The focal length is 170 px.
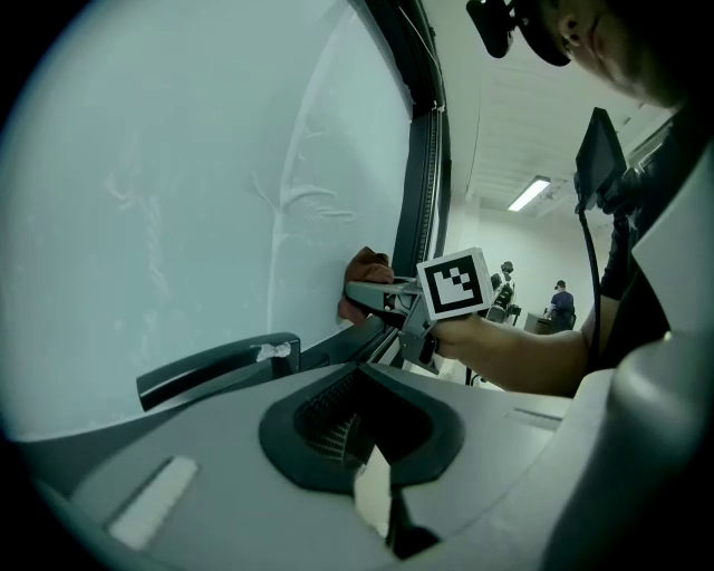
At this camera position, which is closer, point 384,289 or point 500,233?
point 384,289

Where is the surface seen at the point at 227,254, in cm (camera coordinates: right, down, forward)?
(-10.5, -2.4, 11.5)

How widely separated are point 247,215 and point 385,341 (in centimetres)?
31.0

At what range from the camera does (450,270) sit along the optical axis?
0.528ft

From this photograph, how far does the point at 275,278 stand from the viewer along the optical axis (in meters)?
0.163

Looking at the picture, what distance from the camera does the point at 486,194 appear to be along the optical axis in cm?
275.7

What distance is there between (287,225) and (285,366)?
13.7 centimetres

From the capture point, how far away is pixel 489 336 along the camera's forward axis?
0.164 meters

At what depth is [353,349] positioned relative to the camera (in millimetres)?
259

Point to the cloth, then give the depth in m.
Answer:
(364, 268), 0.257 m

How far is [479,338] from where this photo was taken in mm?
167

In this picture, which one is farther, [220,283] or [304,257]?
[304,257]

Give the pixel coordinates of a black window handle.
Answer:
[219, 370]

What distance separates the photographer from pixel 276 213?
0.484ft

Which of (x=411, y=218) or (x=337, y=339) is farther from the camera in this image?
(x=411, y=218)

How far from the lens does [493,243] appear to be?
2999 mm

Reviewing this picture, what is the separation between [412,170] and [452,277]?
18.19 inches

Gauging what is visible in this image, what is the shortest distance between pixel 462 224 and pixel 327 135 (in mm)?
3445

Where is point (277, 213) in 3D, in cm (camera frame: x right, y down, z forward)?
(-7.8, -6.9, 14.8)
